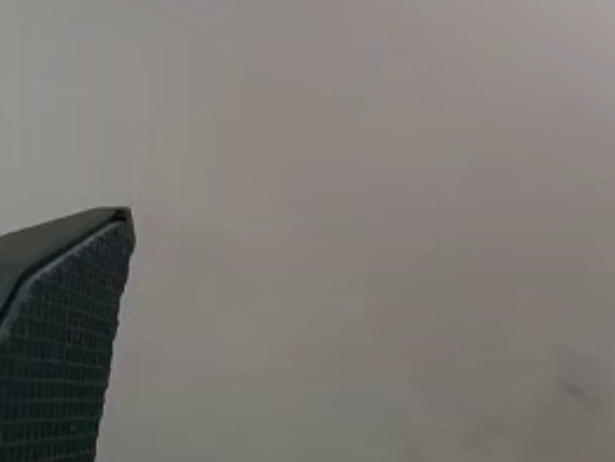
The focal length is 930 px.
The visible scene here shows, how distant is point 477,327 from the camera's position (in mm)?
131

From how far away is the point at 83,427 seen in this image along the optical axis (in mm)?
88

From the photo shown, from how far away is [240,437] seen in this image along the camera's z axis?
0.375ft

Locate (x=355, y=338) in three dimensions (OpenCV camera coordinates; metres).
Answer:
(0.007, 0.014, 0.127)

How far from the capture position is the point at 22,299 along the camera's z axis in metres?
0.076

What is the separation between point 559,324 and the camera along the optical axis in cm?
13.1

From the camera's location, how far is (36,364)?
78 mm

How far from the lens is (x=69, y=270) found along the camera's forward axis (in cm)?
8.6

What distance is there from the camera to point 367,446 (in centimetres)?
11.7

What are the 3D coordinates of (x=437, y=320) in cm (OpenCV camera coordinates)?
(1.8, 1.2, 13.1)

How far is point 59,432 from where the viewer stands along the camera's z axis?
0.269ft
